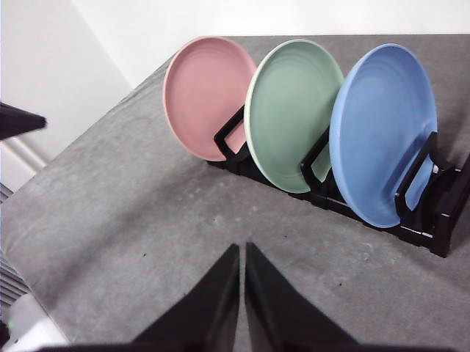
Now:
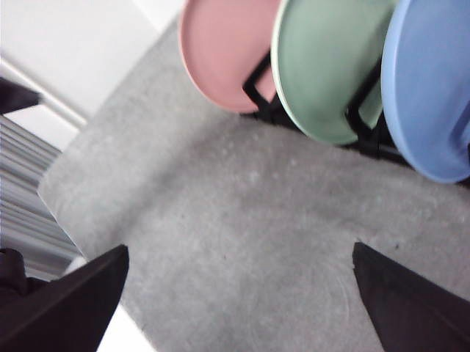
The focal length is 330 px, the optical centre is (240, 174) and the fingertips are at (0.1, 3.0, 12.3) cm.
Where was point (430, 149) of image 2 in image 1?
[367, 199]
